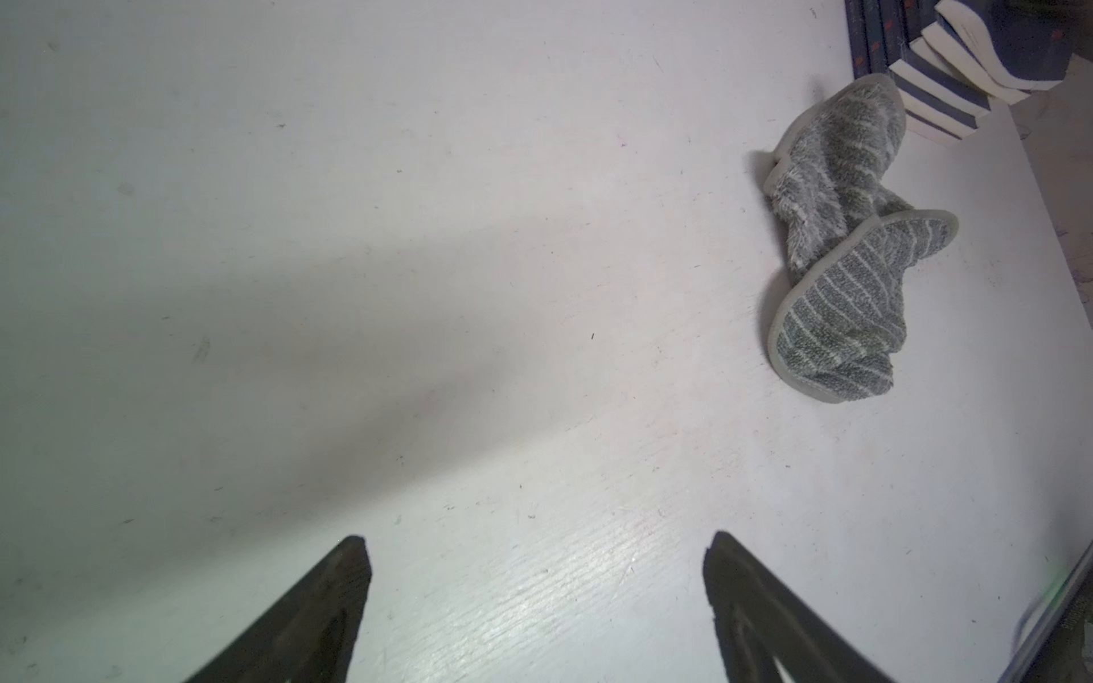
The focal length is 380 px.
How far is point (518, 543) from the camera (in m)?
0.170
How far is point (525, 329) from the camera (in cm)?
18.5
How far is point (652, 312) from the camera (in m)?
0.213
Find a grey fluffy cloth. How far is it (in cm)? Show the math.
Pixel: (859, 235)
Edges: (856, 80), (865, 397)
Span in the image = √((865 - 856)² + (397 - 80)²) = 317 px
Physical span ≈ 21.2 cm
Depth = focal length × physical span / span in the image = 380 × 21.2 / 317 = 25.4 cm
